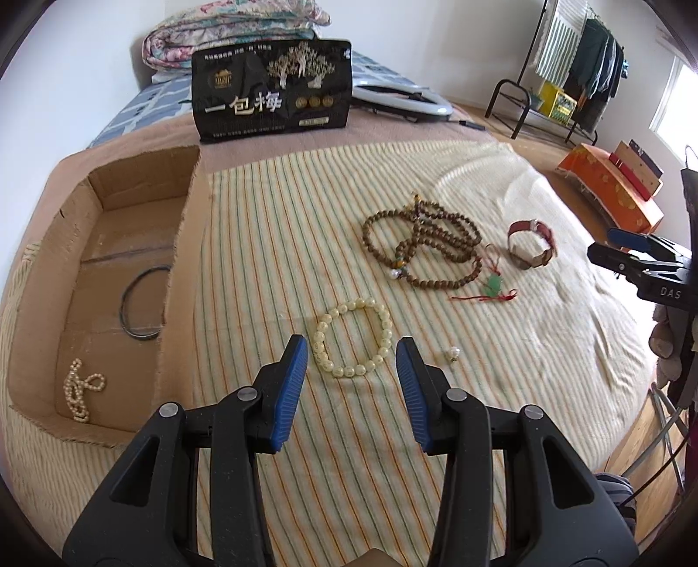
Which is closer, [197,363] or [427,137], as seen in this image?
[197,363]

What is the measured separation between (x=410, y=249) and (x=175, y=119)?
49.9 centimetres

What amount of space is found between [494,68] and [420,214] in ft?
7.245

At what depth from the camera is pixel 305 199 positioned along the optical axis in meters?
0.268

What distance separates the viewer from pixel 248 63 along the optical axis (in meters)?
0.267

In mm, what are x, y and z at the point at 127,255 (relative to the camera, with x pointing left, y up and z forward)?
(214, 19, 194)

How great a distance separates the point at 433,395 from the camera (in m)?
0.077

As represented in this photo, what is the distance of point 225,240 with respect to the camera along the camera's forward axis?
22.5cm

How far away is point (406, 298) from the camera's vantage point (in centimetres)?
21.6

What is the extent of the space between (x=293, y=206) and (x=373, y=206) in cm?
8.2

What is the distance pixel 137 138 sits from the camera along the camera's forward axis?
0.336m

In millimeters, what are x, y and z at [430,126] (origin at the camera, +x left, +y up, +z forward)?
(-155, 285, 443)

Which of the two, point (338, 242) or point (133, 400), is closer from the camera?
point (133, 400)

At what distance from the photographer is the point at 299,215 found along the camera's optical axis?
25.3cm

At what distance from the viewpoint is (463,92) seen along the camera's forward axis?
63.08 inches

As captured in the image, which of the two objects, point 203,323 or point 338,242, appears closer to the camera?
point 203,323

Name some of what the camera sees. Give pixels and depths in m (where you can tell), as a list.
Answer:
- clothes rack [563,65]
- pearl strand [79,391]
- cream bead bracelet [352,338]
- black printed bag [272,90]: 0.305 m
- orange box [611,182]
- cardboard box [182,244]: 0.153 m

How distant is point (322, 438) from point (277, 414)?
0.101m
